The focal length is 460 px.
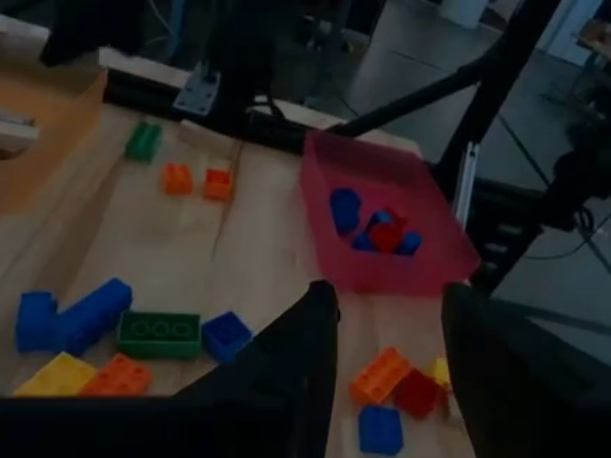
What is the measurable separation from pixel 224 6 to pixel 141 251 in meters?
0.359

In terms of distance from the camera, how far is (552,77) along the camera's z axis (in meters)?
4.803

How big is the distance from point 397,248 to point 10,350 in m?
0.398

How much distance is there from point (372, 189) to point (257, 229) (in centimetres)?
22.4

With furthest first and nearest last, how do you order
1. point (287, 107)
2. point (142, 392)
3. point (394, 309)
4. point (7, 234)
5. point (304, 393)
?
point (287, 107) → point (394, 309) → point (7, 234) → point (142, 392) → point (304, 393)

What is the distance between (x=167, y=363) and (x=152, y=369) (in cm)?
1.3

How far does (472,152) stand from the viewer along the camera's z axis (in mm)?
698

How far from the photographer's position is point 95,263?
0.455 meters

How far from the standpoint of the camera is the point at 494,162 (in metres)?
3.097

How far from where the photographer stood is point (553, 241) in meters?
2.597

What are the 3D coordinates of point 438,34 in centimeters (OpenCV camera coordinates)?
(148.2, -215.8, 493.8)

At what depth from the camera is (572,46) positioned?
4.662m

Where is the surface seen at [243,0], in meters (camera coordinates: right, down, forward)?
(-0.081, -0.302, 0.614)

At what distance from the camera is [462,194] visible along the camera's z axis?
678 mm

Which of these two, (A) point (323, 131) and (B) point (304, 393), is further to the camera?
(A) point (323, 131)

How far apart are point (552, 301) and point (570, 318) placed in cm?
11.3

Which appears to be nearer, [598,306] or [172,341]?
[172,341]

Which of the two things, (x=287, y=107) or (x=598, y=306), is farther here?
(x=598, y=306)

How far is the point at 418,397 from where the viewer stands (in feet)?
1.345

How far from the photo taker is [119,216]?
51.3 centimetres

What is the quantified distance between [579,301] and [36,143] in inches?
95.94

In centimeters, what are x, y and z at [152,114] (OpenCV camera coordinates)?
(-22.0, -16.7, 68.8)

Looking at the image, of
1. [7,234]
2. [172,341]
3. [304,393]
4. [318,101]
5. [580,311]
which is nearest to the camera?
[304,393]
